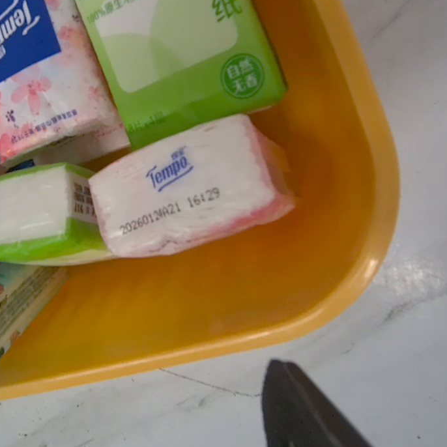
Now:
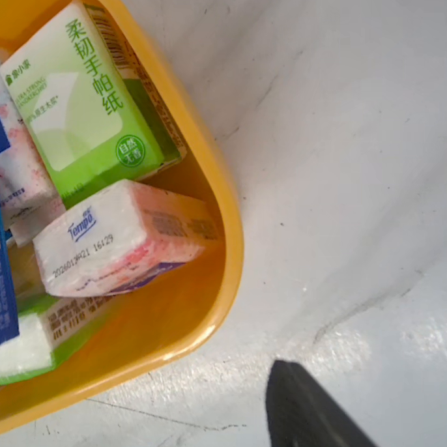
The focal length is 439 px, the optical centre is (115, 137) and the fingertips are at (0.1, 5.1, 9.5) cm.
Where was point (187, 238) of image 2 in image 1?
[287, 196]
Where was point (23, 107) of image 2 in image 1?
out of view
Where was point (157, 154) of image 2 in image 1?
[278, 83]
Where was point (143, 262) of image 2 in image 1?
[246, 225]
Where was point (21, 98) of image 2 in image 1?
out of view
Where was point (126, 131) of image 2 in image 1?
[241, 47]
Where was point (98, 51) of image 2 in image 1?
out of view
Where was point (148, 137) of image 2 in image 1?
[269, 59]
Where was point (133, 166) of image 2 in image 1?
[243, 97]
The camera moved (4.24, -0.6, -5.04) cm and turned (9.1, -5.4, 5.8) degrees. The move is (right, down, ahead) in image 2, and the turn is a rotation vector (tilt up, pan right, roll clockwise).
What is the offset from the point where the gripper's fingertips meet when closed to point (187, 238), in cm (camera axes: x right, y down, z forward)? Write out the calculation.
Same point in image 1: (287, 196)
Lens distortion: small
With the camera's turn undone = (287, 196) rotated by (-9.1, 5.4, -5.8) degrees = (353, 252)
Disparity in x = 353 − 187 = 166 px
Pixels from centre = 353 − 115 = 238 px
Depth = (focal length × move right − pixels from centre × move ahead) ÷ disparity = (439 × 4.24 − 238 × (-5.04)) ÷ 166 = (1861.36 − (-1199.52)) ÷ 166 = 3060.88 ÷ 166 = 18.4 cm
Right of the camera ≈ 3.0 cm
Down from the camera ≈ 4.0 cm
From the fingertips = (right, down, depth) − fingertips = (3.0, 4.0, 18.4) − (0.1, 5.1, 9.5) = (2.9, -1.1, 8.9) cm
Between the fingers? no
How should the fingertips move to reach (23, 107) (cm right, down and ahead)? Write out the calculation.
Same point in image 1: out of view, so can't triangulate
Depth ≈ 19.7 cm
Right of the camera = (x − centre x) × depth ÷ focal length = (23 − 115) × 19.7 ÷ 439 = -4.1 cm
Down from the camera = (y − centre y) × depth ÷ focal length = (107 − 137) × 19.7 ÷ 439 = -1.3 cm
From the fingertips = (right, down, depth) − fingertips = (-4.1, -1.3, 19.7) − (0.1, 5.1, 9.5) = (-4.2, -6.4, 10.2) cm
Between the fingers? no
